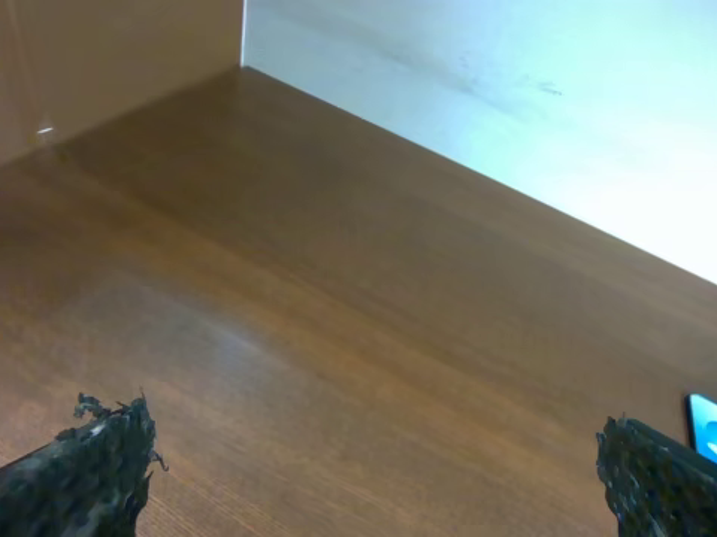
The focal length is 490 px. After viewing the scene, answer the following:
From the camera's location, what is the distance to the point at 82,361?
418mm

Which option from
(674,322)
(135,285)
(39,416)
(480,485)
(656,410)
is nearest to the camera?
(39,416)

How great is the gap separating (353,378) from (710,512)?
0.411 metres

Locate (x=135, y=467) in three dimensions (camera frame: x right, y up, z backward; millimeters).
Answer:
(-44, -40, -98)

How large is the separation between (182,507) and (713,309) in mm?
756

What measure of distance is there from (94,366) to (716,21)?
0.786 meters

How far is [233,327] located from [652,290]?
599 mm

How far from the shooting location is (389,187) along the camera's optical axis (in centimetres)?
72.0

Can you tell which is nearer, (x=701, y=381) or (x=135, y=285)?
(x=135, y=285)

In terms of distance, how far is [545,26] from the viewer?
65.4 cm

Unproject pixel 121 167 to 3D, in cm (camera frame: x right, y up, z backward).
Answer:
(-28.9, 12.3, -60.8)

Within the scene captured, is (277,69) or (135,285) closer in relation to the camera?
(135,285)

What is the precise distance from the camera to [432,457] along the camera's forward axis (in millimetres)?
428

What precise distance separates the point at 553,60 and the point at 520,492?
0.574 m

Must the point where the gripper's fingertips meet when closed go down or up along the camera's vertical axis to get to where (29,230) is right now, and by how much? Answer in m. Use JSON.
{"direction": "up", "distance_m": 0.072}

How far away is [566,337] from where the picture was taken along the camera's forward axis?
0.579 metres

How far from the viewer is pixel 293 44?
0.826m

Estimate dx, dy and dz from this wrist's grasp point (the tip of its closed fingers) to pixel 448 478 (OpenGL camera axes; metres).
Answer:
(0.074, -0.149, -0.321)

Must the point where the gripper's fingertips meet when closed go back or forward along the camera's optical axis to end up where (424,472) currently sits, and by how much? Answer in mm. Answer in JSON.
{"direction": "forward", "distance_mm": 321}

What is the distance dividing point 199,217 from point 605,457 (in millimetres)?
544

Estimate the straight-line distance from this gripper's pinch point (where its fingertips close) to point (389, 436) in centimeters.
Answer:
35.8

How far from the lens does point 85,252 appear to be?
1.642 feet

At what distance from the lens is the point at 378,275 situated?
0.579 m

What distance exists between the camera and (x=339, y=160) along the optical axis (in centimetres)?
73.8

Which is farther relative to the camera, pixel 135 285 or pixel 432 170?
pixel 432 170

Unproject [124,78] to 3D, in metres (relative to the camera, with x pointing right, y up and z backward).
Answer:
(-0.311, 0.255, -0.663)

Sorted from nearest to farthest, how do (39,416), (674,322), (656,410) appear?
(39,416)
(656,410)
(674,322)
